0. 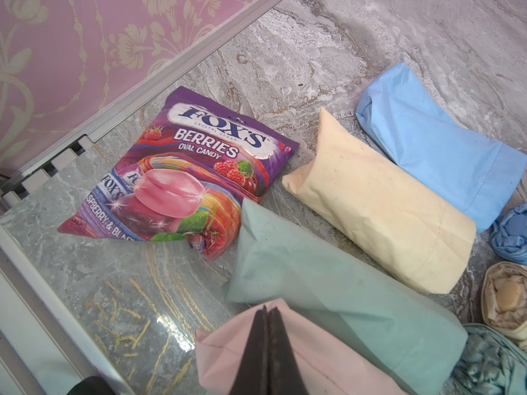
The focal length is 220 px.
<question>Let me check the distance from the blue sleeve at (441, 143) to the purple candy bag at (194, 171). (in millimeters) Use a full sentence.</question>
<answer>Going straight from the blue sleeve at (441, 143) to the purple candy bag at (194, 171) covers 237 millimetres.</answer>
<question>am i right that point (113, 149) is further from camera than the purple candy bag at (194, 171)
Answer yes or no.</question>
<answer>Yes.</answer>
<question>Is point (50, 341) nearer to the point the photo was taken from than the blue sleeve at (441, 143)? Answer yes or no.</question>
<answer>Yes.</answer>
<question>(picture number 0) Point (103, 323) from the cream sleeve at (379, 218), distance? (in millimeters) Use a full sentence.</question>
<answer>The direct distance between point (103, 323) and the cream sleeve at (379, 218) works out to 230 millimetres.</answer>
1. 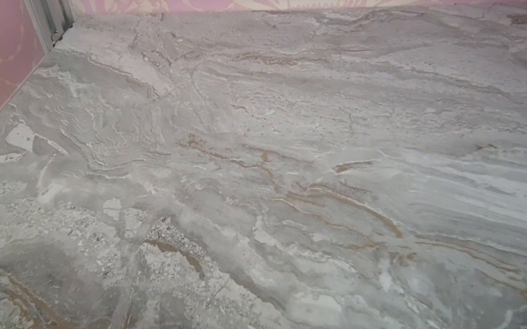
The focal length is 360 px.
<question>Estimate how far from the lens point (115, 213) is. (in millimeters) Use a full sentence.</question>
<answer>The range from the camera to point (115, 213) is 199 millimetres.</answer>
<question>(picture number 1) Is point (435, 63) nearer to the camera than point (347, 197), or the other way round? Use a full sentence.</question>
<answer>Out of point (347, 197) and point (435, 63), closest to the camera is point (347, 197).</answer>
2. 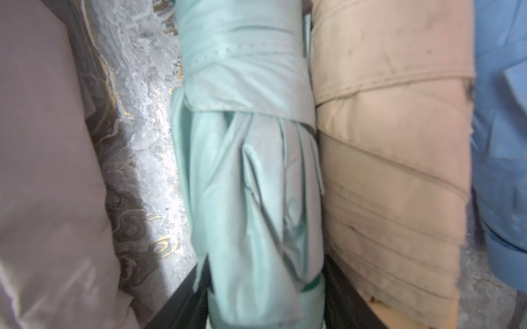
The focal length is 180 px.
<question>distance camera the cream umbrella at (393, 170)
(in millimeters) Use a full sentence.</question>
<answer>The distance between the lens and the cream umbrella at (393, 170) is 64 millimetres.</answer>
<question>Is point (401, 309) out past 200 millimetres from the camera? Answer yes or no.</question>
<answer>No.</answer>
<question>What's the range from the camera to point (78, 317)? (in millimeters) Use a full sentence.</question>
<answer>Relative to the camera, point (78, 317) sits at a depth of 71 millimetres.</answer>
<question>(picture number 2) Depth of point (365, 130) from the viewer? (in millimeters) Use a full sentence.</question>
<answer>Seen from the camera, point (365, 130) lies at a depth of 65 millimetres.</answer>
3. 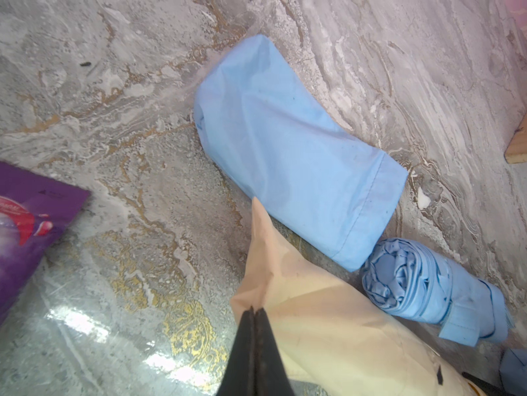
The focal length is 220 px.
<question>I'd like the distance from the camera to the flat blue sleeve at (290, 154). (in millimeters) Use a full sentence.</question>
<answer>The flat blue sleeve at (290, 154) is at a depth of 155 millimetres.</answer>
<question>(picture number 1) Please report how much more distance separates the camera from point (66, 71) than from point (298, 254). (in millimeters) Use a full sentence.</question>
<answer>Subtracting the depth of point (298, 254) from that of point (66, 71) gives 117 millimetres.</answer>
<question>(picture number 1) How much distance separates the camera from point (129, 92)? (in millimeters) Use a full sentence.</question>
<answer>Looking through the camera, point (129, 92) is about 286 millimetres away.</answer>
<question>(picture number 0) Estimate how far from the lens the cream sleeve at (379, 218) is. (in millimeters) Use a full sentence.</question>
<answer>The cream sleeve at (379, 218) sits 180 millimetres from the camera.</answer>
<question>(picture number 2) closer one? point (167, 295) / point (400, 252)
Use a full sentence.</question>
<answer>Of point (167, 295) and point (400, 252), the one in front from the camera's view is point (400, 252).</answer>
